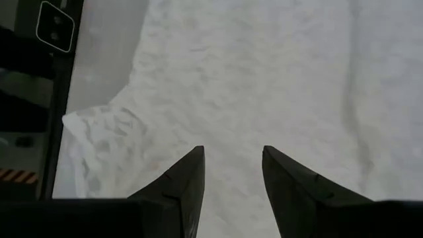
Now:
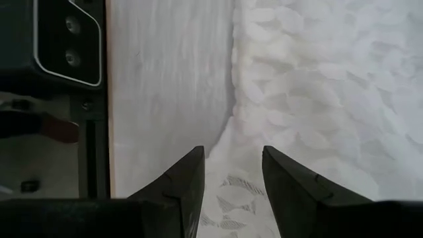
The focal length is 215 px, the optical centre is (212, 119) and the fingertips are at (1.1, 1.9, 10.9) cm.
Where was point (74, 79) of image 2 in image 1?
[54, 46]
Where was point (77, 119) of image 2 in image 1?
[55, 69]
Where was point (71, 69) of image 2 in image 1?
[53, 41]
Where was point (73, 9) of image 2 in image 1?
[58, 12]
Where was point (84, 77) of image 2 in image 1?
[60, 46]
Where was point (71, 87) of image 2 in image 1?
[52, 50]
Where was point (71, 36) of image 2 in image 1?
[55, 24]
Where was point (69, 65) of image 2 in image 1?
[52, 39]
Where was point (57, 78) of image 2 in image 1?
[46, 44]
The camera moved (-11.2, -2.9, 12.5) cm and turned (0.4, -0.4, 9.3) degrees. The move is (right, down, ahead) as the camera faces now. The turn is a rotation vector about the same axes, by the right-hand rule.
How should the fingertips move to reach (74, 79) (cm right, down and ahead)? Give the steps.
In image 1: (54, 46)
Lens distortion: small, but the parallax is too slight for a reliable depth
Depth by eye ~ 11.6 cm
Right of the camera = (x - centre x) * depth / focal length = (74 - 212) * 11.6 / 215 = -7.4 cm
Down from the camera = (y - centre y) * depth / focal length = (79 - 119) * 11.6 / 215 = -2.2 cm
From the fingertips = (right, down, depth) - fingertips = (-7.4, -2.2, 11.6) - (1.1, 1.9, 10.9) = (-8.5, -4.1, 0.7) cm
Would closing now pinch that exact spot? no
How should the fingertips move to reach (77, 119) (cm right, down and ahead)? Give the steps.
In image 1: (55, 69)
Lens distortion: small, but the parallax is too slight for a reliable depth
Depth by eye ~ 14.0 cm
Right of the camera = (x - centre x) * depth / focal length = (77 - 212) * 14.0 / 215 = -8.8 cm
Down from the camera = (y - centre y) * depth / focal length = (119 - 119) * 14.0 / 215 = 0.0 cm
From the fingertips = (right, down, depth) - fingertips = (-8.8, 0.0, 14.0) - (1.1, 1.9, 10.9) = (-9.9, -1.9, 3.1) cm
Would closing now pinch that exact spot? no
